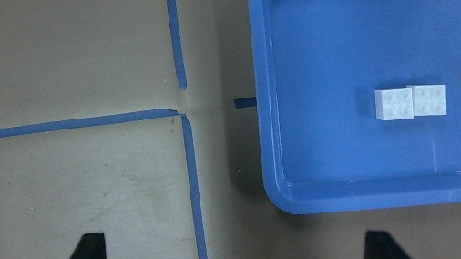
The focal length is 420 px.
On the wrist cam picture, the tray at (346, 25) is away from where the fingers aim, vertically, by 0.089 m up.
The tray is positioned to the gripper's right.
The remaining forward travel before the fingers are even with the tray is 0.313 m.
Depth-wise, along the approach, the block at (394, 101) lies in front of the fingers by 0.286 m.
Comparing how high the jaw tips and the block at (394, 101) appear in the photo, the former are lower.
